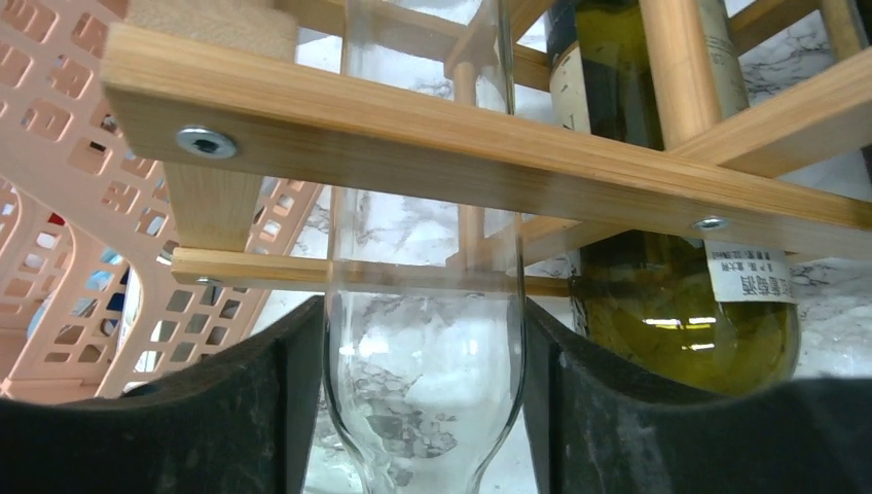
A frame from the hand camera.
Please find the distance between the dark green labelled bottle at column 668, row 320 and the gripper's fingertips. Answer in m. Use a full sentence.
Right now, the dark green labelled bottle at column 668, row 320 is 0.082 m from the gripper tips.
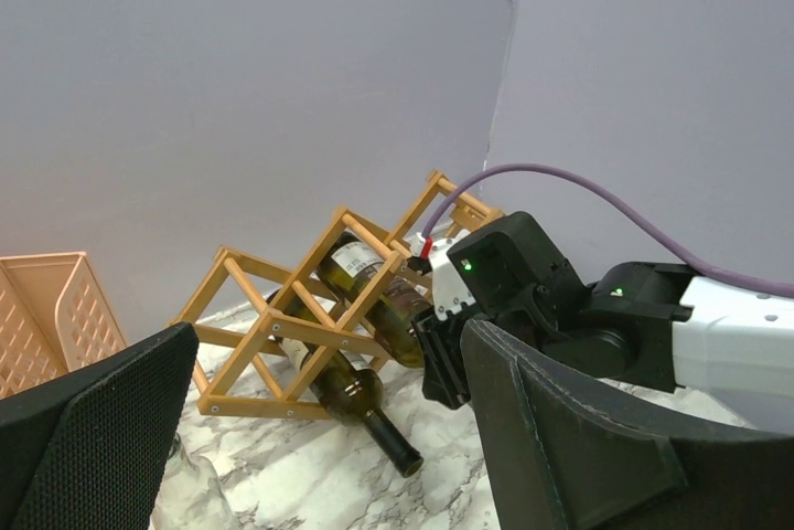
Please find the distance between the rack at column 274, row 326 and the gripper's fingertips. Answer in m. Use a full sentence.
Right now, the rack at column 274, row 326 is 0.309 m from the gripper tips.
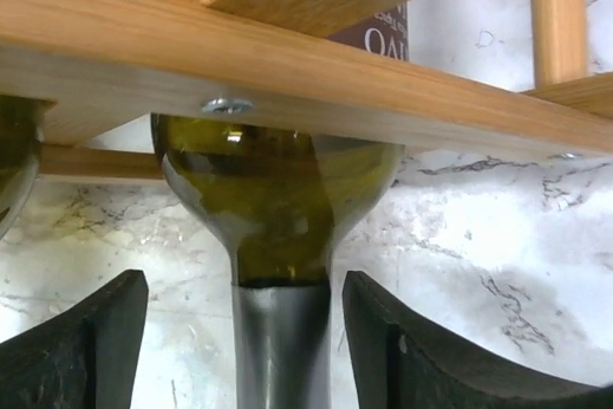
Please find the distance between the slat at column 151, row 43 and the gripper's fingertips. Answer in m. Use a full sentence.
Right now, the slat at column 151, row 43 is 0.102 m from the gripper tips.
